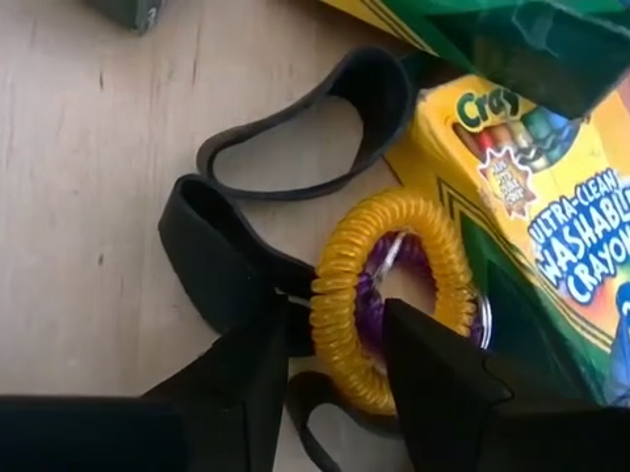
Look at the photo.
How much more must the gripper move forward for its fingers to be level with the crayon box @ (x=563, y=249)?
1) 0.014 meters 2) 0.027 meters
1
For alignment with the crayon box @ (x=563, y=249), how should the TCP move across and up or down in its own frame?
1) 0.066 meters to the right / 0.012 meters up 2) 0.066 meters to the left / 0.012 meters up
1
